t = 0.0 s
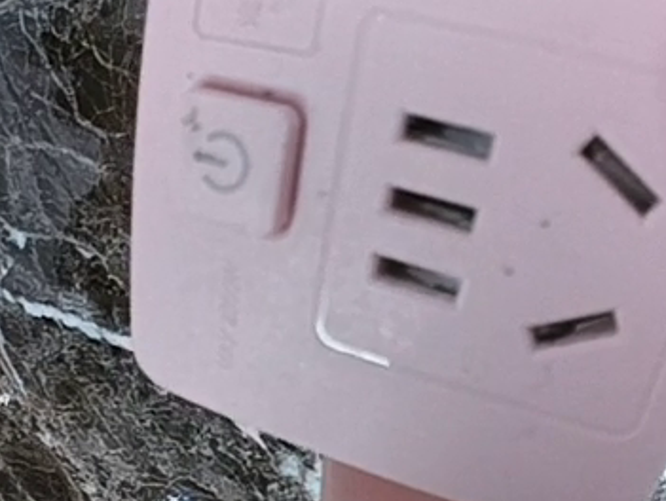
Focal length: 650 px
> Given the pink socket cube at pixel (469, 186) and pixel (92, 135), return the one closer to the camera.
The pink socket cube at pixel (469, 186) is closer.
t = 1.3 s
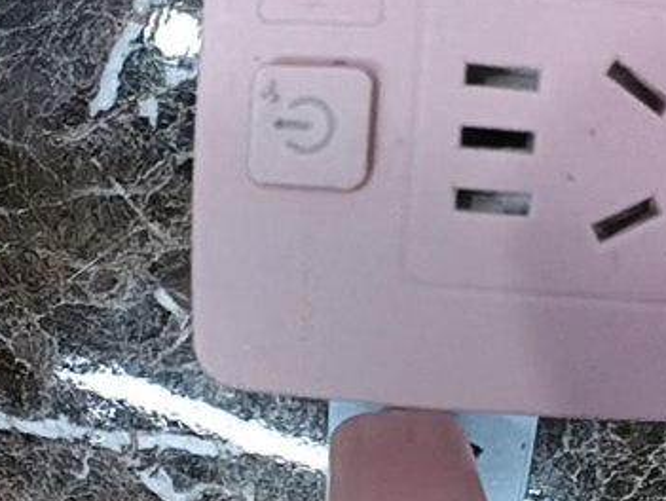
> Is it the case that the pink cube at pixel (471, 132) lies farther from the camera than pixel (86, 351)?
Nope.
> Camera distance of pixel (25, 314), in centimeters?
Around 17.2 cm.
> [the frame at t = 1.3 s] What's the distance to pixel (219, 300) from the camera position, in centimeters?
Somewhere near 6.8 cm.
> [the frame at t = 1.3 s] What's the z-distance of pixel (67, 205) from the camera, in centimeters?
I'd say 16.4 cm.
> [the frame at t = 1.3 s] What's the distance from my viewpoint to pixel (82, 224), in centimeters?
16.4 cm.
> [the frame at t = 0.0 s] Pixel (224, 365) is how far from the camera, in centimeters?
It's roughly 6.7 cm from the lens.
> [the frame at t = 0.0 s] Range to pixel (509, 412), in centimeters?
Pixel (509, 412) sits about 5.6 cm away.
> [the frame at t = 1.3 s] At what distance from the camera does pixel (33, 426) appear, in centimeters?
Close to 17.8 cm.
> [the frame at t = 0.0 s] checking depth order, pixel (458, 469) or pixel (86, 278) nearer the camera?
Pixel (458, 469) is nearer the lens.
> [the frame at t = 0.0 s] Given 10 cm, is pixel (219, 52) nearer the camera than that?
Yep.
